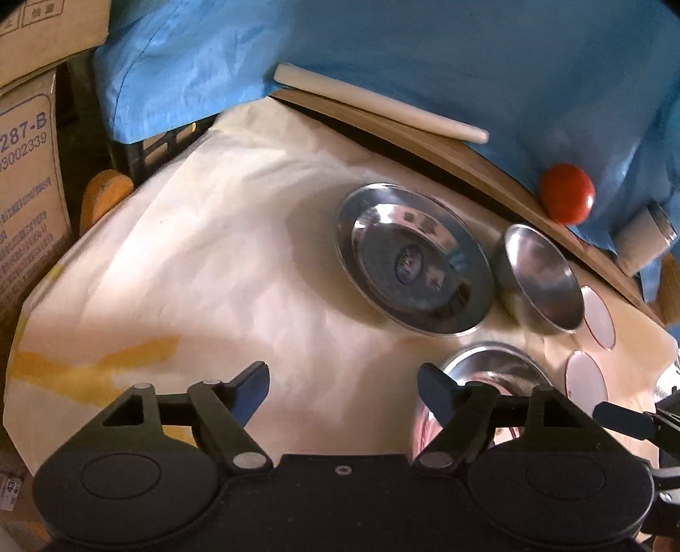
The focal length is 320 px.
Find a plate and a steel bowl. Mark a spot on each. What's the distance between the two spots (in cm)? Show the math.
Plate: at (414, 259), depth ≈ 29.2 cm
Steel bowl: at (536, 284), depth ≈ 29.8 cm
Offset in the image plane ≈ 14.3 cm
Depth offset = 29.8 - 29.2 = 0.6 cm
Distance = √(offset in the image plane² + depth offset²) = √(14.3² + 0.6²) = 14.3 cm
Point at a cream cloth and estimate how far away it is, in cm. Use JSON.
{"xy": [216, 271], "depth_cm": 21.3}
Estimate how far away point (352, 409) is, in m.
0.20
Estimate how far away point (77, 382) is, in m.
0.13
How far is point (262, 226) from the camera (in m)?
0.25
